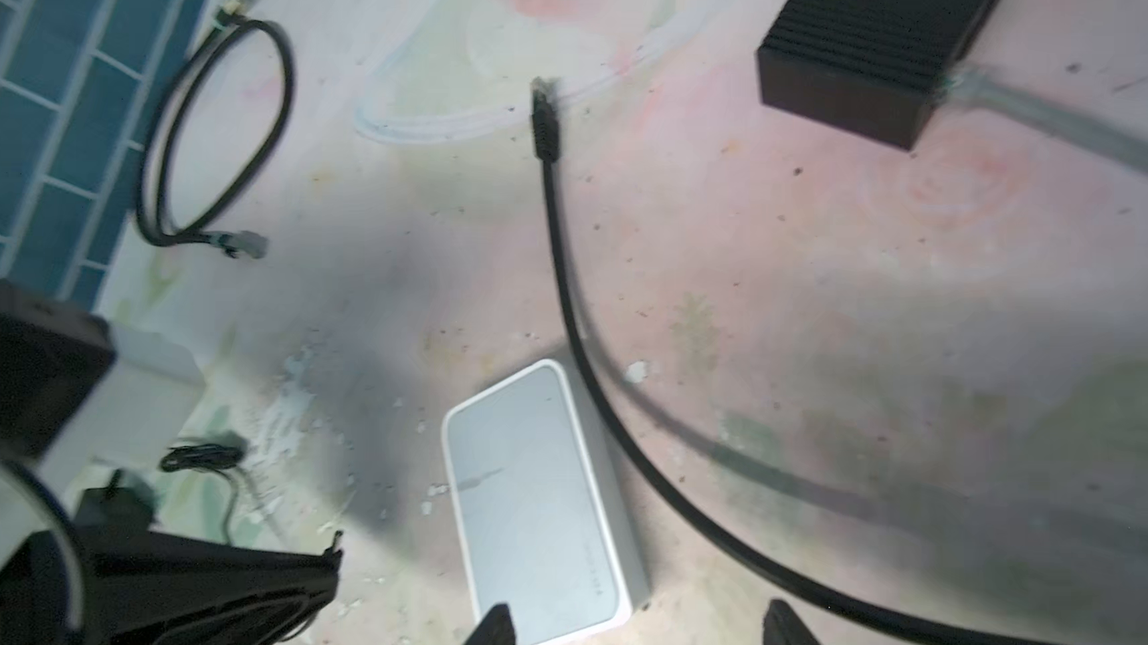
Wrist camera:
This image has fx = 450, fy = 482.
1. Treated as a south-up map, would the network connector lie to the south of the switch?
Yes.
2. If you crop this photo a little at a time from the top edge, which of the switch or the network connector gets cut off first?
The network connector.
